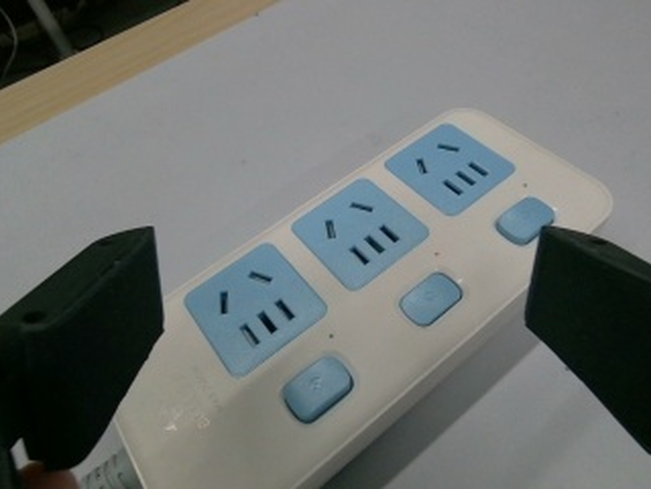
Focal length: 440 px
- Pick the farther one: pixel <570, 102> or pixel <538, 439>.
A: pixel <570, 102> B: pixel <538, 439>
- A
- depth check: pixel <57, 168> vs pixel <13, 27>, which is farther
A: pixel <13, 27> B: pixel <57, 168>
- A
- Guess how far pixel <106, 363> is from the lens.
A: 7.7 cm B: 3.9 cm
- A
- Not the pixel distance, the real one: how far is pixel <570, 102> from pixel <106, 363>?
A: 22.4 cm B: 40.8 cm
- A
- Find the depth of pixel <409, 212>.
A: 26.0 cm B: 45.4 cm C: 14.8 cm
- C
- 10 cm — is pixel <129, 302> closer than that to the camera?
A: No B: Yes
- B
